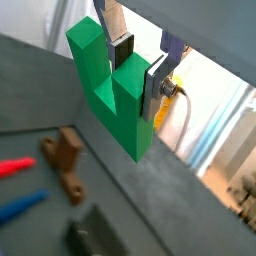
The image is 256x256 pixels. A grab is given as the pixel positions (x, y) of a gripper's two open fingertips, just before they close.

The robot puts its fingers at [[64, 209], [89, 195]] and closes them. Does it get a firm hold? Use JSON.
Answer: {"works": false, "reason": "off_balance"}

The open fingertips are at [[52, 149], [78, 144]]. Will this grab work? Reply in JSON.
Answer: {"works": true}

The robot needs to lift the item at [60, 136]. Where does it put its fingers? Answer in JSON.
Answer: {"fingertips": [[55, 136], [79, 162]]}

